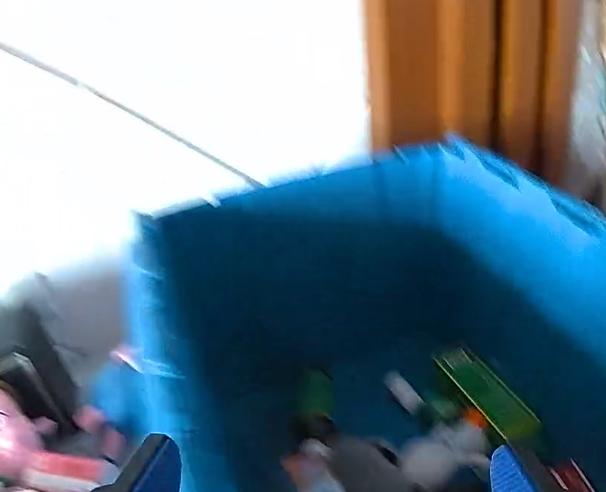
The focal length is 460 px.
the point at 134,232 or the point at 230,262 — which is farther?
the point at 230,262

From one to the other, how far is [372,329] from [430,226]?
16.3 cm

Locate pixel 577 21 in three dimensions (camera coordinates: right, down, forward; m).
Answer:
(0.549, -0.496, 0.751)

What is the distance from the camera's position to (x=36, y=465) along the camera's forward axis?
1.407 ft

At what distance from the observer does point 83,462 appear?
0.432 meters

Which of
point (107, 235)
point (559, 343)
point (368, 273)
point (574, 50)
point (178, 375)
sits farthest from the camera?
point (574, 50)

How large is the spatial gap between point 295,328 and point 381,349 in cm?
14.7

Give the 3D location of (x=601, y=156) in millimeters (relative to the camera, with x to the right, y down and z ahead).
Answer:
(652, -225, 857)

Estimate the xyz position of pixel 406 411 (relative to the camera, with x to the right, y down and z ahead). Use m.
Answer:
(0.131, 0.209, 0.547)

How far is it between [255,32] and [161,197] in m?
0.297

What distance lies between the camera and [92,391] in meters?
0.543

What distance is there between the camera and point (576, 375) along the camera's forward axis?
1.294ft

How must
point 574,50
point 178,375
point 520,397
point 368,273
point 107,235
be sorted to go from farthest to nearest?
point 574,50
point 107,235
point 368,273
point 520,397
point 178,375

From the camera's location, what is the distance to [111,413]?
20.79 inches

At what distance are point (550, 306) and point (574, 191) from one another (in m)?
0.688

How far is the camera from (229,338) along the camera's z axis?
0.547 m

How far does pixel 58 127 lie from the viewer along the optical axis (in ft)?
1.903

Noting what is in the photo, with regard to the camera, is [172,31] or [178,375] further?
[172,31]

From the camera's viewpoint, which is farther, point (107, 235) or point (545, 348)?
point (107, 235)

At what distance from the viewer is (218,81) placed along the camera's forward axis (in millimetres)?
668

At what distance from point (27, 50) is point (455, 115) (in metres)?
0.665

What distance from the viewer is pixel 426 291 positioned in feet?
2.076

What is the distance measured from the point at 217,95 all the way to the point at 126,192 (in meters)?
0.202
